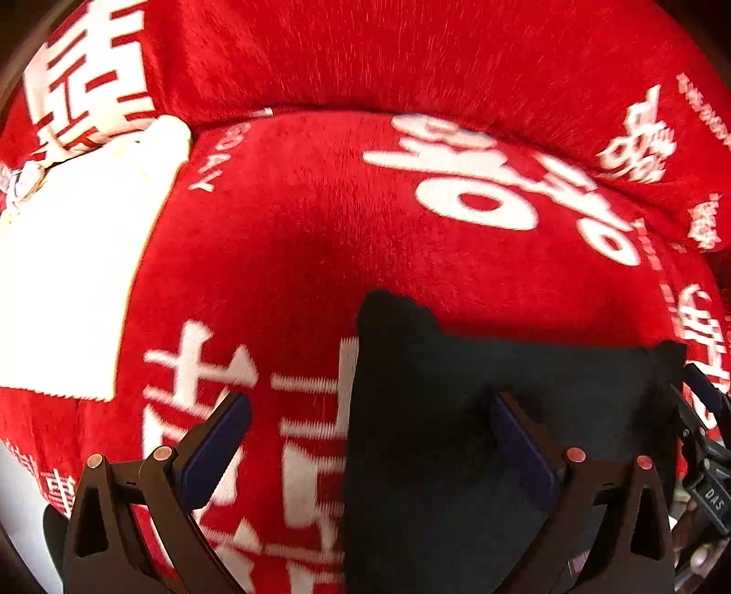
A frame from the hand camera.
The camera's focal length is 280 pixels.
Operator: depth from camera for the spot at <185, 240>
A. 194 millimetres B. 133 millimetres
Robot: A
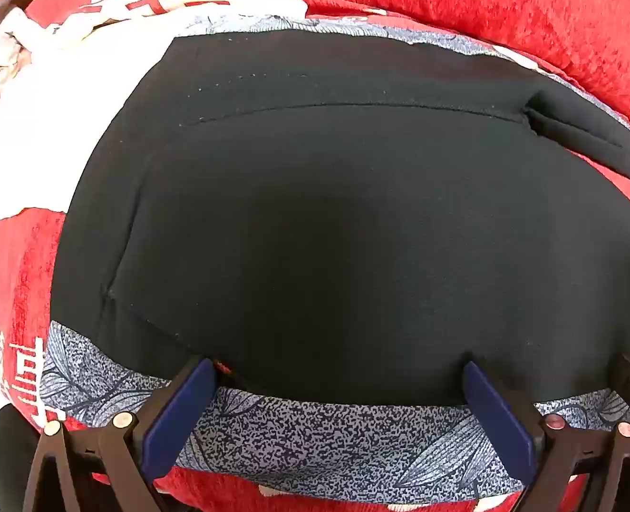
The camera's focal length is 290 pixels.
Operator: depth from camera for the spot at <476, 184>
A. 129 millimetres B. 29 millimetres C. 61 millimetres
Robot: A
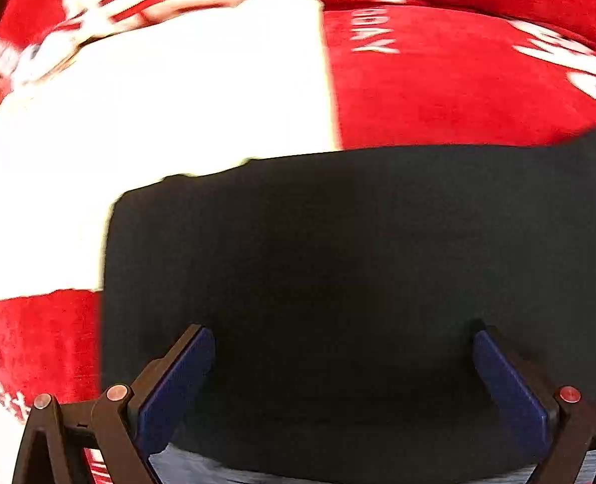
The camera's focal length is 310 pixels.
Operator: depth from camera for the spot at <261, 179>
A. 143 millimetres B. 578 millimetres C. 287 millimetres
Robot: A
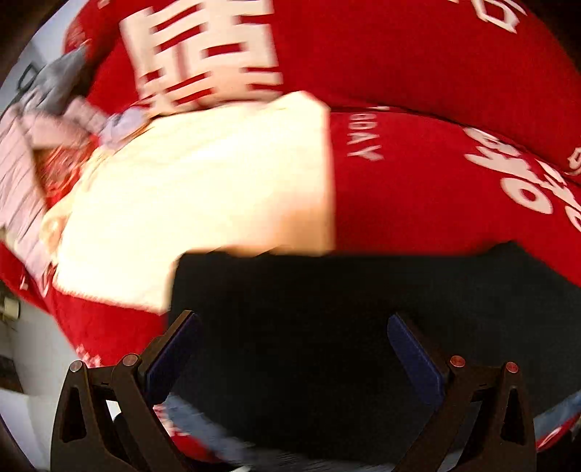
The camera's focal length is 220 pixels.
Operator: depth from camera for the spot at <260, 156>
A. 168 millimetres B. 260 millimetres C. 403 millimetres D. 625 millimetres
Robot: B
